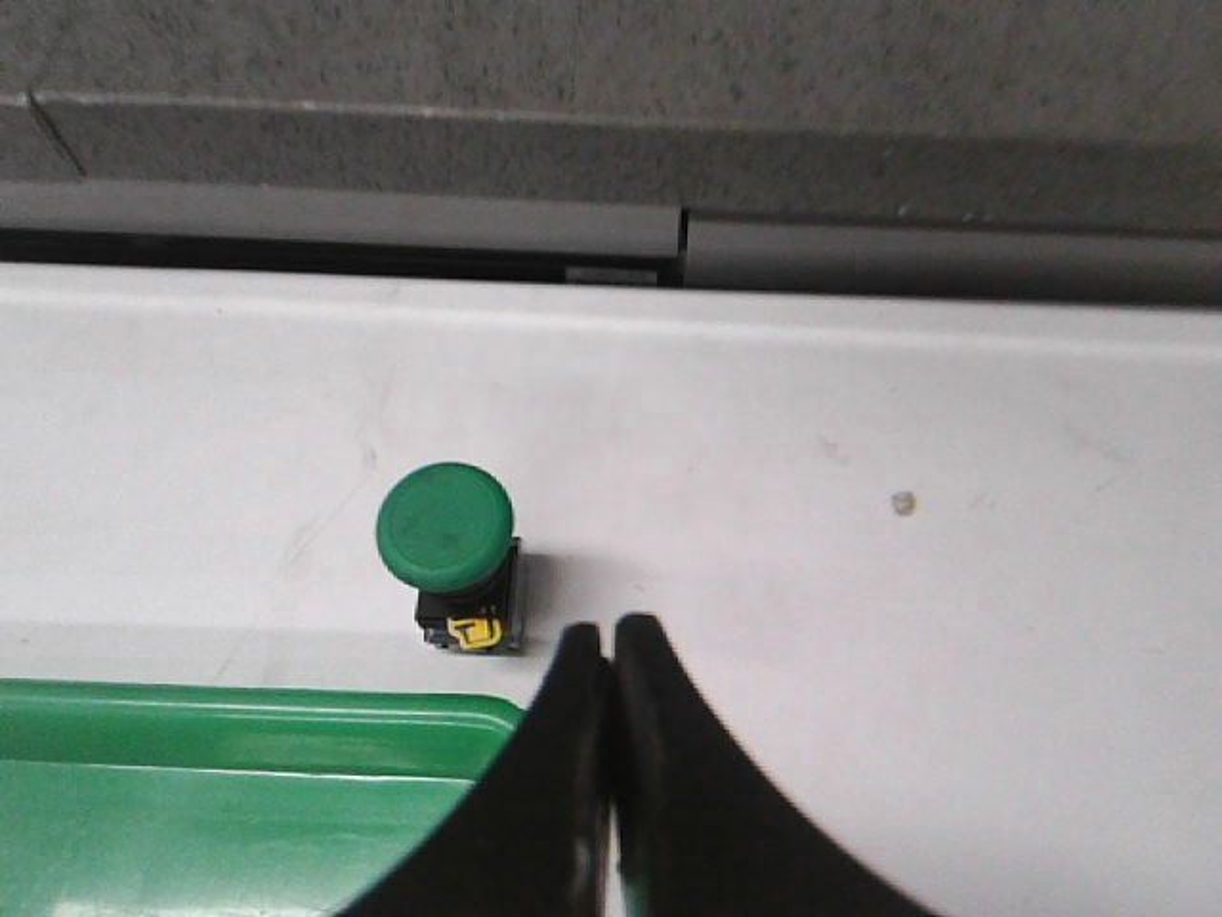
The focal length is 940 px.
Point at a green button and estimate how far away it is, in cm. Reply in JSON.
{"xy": [447, 516], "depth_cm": 25.8}
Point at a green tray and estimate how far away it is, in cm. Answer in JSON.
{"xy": [155, 801], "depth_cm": 29.6}
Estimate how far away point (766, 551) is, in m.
0.334
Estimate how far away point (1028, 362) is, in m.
0.369
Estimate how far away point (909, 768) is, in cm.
29.8
